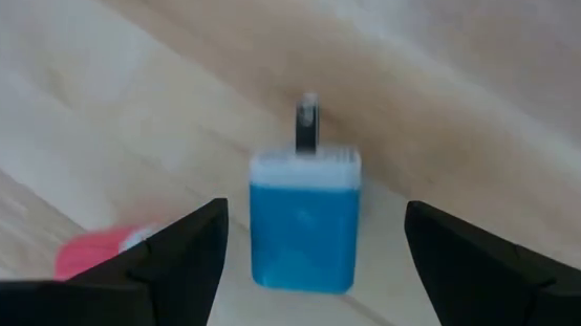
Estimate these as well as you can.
distance camera to the surface at (31, 149): 15.1 centimetres
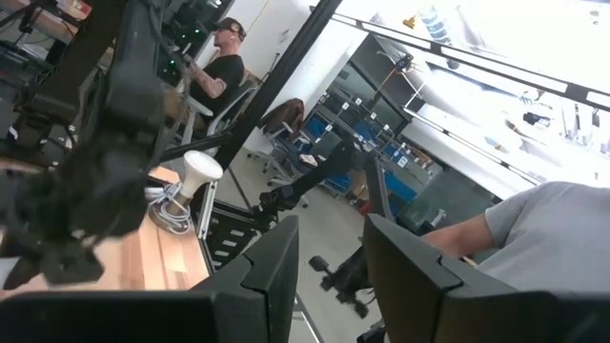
distance camera to the surface at (466, 29): 358.0 centimetres
